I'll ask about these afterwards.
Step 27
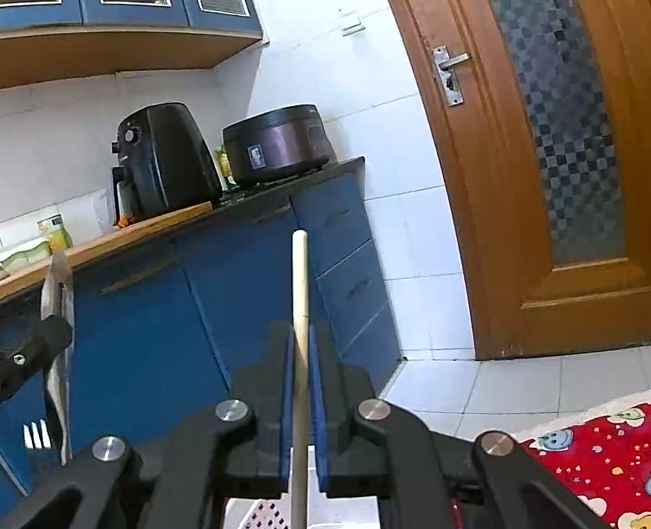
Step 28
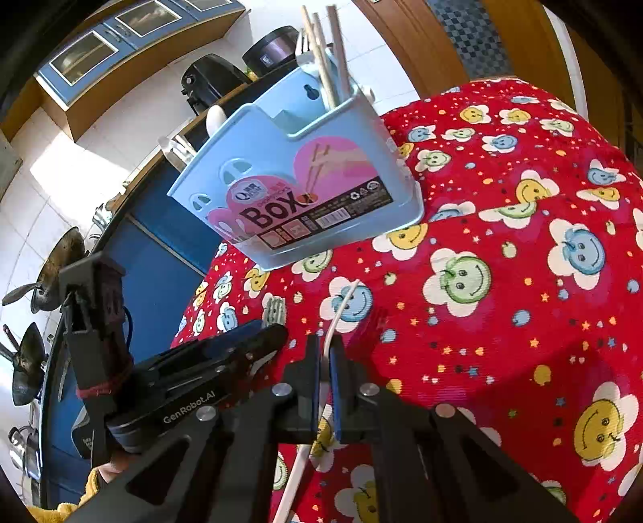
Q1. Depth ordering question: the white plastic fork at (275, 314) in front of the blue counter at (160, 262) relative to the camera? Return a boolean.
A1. true

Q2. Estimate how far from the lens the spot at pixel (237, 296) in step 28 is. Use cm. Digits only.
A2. 25.4

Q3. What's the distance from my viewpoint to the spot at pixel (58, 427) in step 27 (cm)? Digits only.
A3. 16.0

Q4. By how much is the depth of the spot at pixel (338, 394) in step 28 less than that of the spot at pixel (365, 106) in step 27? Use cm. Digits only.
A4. 115.8

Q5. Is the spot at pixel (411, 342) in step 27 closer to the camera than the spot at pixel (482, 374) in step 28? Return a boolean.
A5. false

